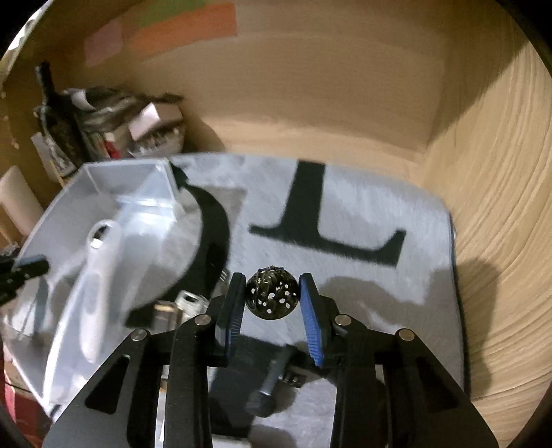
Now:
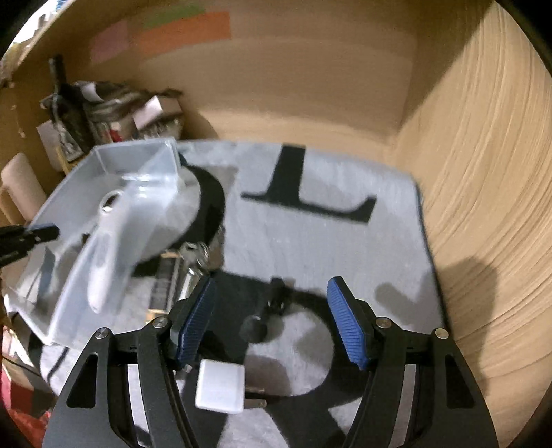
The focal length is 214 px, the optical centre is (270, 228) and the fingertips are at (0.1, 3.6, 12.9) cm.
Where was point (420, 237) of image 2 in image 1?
[450, 281]
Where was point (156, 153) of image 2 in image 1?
[149, 175]
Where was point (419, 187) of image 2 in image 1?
[452, 219]
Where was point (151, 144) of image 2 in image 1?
[142, 164]
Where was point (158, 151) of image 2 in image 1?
[151, 173]
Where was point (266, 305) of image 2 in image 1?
[276, 378]
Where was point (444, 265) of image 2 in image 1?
[473, 317]
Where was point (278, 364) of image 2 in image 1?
[287, 434]
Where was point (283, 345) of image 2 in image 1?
[294, 416]
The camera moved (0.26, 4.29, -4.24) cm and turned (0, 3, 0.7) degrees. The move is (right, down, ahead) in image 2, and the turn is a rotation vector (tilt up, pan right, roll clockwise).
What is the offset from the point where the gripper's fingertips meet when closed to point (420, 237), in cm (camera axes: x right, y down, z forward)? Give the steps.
Same point in image 1: (450, 281)
Lens distortion: too large to triangulate
Estimated depth ≈ 21.5 cm
Right of the camera ≈ 18.4 cm
Down from the camera ≈ 1.1 cm
From the fingertips = (right, down, depth) - fingertips = (18.4, 1.1, 21.5) - (0.1, 3.6, 12.9) = (18.3, -2.5, 8.6) cm
If I closed now, would that point be between the fingertips? no
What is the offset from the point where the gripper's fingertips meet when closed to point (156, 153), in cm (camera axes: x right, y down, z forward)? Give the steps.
Same point in image 1: (149, 175)
Lens distortion: too large to triangulate
Estimated depth ≈ 24.2 cm
Right of the camera ≈ -15.1 cm
Down from the camera ≈ -10.0 cm
From the fingertips = (right, down, depth) - fingertips = (-15.1, -10.0, 24.2) - (0.1, 3.6, 12.9) = (-15.2, -13.6, 11.3) cm
If I closed now, would that point be between the fingertips? no
